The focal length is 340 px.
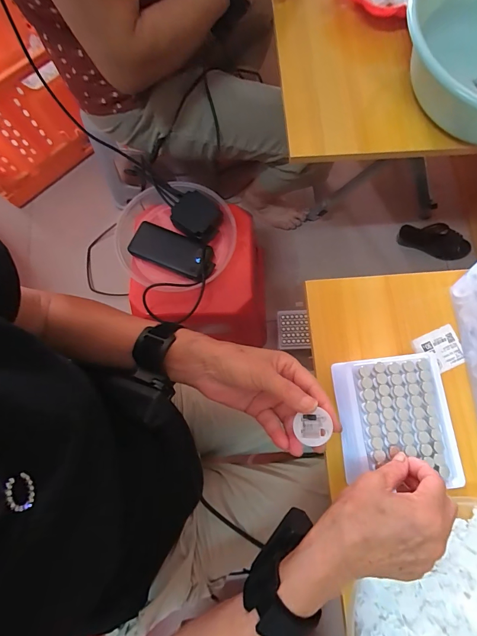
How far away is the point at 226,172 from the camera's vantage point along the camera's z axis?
103.8cm

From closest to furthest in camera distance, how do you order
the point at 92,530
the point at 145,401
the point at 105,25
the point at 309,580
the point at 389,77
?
the point at 309,580 < the point at 92,530 < the point at 145,401 < the point at 105,25 < the point at 389,77

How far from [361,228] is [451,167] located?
0.284 meters

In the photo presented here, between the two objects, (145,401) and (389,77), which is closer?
(145,401)

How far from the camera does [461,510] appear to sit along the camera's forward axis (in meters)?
0.349

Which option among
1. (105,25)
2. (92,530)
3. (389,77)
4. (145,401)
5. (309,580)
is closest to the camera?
(309,580)

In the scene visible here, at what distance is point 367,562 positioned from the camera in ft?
0.785

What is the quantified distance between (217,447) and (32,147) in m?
0.856

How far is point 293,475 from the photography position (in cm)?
45.3

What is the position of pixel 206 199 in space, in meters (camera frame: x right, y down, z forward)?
(-0.058, -0.232, 0.660)

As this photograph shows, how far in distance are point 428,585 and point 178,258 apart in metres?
0.586

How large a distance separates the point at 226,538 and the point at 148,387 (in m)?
0.239

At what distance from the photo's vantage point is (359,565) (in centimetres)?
24.0

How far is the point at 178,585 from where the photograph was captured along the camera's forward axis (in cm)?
41.1

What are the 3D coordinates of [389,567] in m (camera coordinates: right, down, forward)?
(0.113, 0.185, 0.242)

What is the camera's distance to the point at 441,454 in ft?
1.023

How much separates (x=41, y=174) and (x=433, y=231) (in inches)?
43.71

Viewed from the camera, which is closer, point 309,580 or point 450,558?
point 309,580

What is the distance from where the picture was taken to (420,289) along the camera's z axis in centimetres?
42.1

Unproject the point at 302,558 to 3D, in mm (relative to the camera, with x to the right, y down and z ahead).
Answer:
(49, 179, 250)

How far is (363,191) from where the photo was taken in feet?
3.304

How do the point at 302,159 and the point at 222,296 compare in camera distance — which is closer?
the point at 302,159

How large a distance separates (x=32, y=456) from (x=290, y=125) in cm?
63.5
